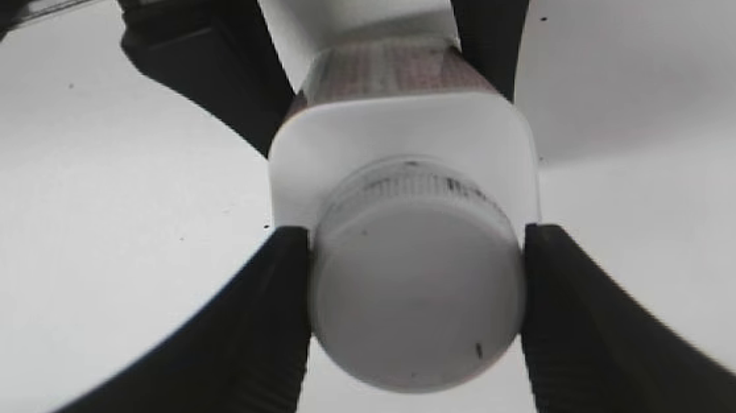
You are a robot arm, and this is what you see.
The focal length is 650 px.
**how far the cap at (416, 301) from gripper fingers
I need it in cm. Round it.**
1 centimetre

